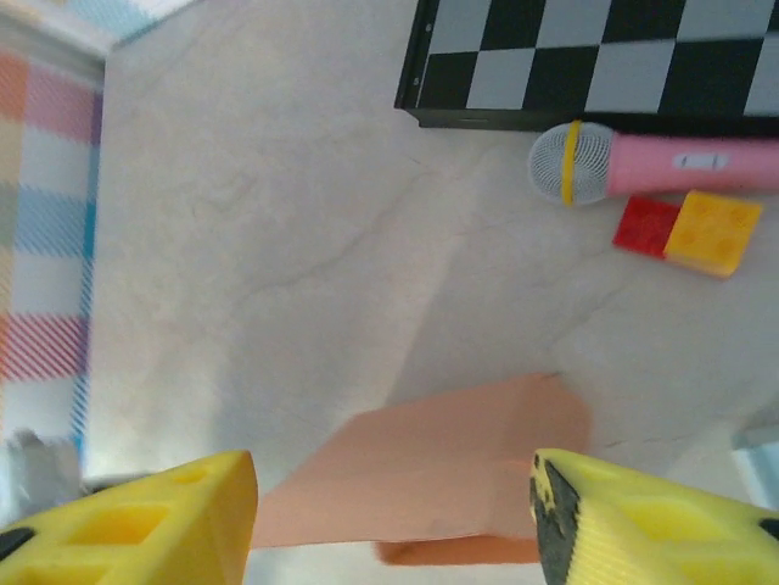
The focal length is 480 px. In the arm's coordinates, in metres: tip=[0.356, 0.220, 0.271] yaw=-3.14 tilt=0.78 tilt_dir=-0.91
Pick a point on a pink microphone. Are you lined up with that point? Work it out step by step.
Pink microphone: at (645, 161)
Spot straight below the gripper: (595, 391)
Gap right in the picture ≈ 0.041 m
Gap up in the picture ≈ 0.132 m
Picture right, in the arm's axes = (cos(yaw), sin(yaw)) = (cos(-3.14), sin(-3.14)) = (-1.000, -0.002)
Picture up, in the arm's axes = (-sin(yaw), cos(yaw)) = (0.002, -1.000)
Move = gap right × picture right + gap up × picture up = 0.041 × (-1.000, -0.002) + 0.132 × (0.002, -1.000) = (-0.041, -0.132) m
Goal = tip + move = (0.356, 0.220) + (-0.041, -0.132) = (0.315, 0.088) m
Distance to move = √((-0.041)² + (-0.132)²) = 0.138 m
Lined up (within 0.02 m)? 0.138 ≥ 0.02, so no
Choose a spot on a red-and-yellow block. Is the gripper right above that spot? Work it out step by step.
Red-and-yellow block: at (684, 232)
Spot straight below the gripper: (595, 391)
Gap right in the picture ≈ 0.056 m
Gap up in the picture ≈ 0.084 m
Picture right, in the arm's axes = (cos(yaw), sin(yaw)) = (cos(-3.14), sin(-3.14)) = (-1.000, -0.002)
Picture up, in the arm's axes = (-sin(yaw), cos(yaw)) = (0.002, -1.000)
Move = gap right × picture right + gap up × picture up = 0.056 × (-1.000, -0.002) + 0.084 × (0.002, -1.000) = (-0.056, -0.084) m
Goal = tip + move = (0.356, 0.220) + (-0.056, -0.084) = (0.300, 0.136) m
Distance to move = √((-0.056)² + (-0.084)²) = 0.101 m
Lined up (within 0.02 m)? 0.101 ≥ 0.02, so no
